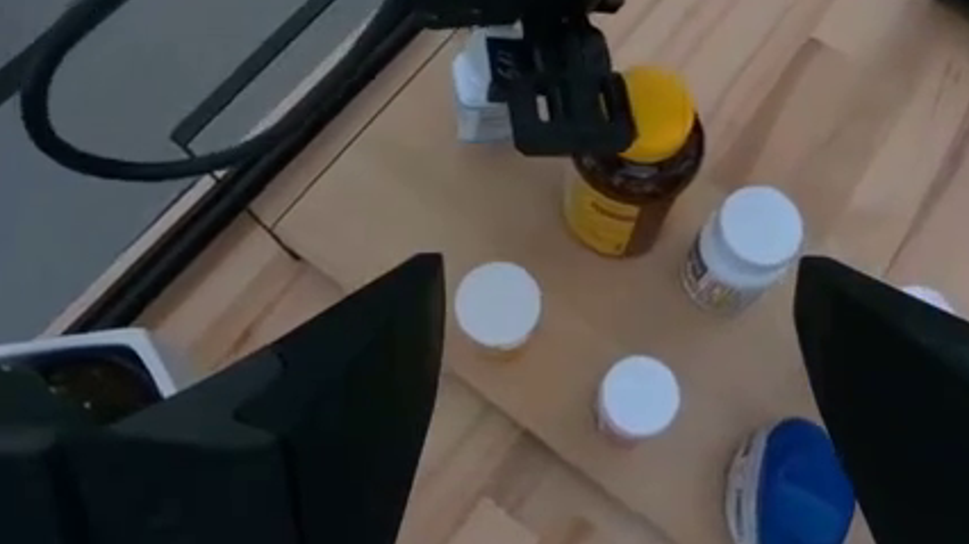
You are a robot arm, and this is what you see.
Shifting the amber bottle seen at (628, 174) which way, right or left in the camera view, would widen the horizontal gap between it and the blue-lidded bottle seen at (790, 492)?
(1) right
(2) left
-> 2
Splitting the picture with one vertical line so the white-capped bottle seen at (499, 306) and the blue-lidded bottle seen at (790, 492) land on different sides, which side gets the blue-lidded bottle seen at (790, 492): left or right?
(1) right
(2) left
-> 1
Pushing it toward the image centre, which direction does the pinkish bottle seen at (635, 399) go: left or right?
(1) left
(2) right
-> 1
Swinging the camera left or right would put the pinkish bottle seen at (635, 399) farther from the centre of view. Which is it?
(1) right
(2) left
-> 2
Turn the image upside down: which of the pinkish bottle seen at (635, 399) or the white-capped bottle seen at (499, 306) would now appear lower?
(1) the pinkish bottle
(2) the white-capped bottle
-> 2
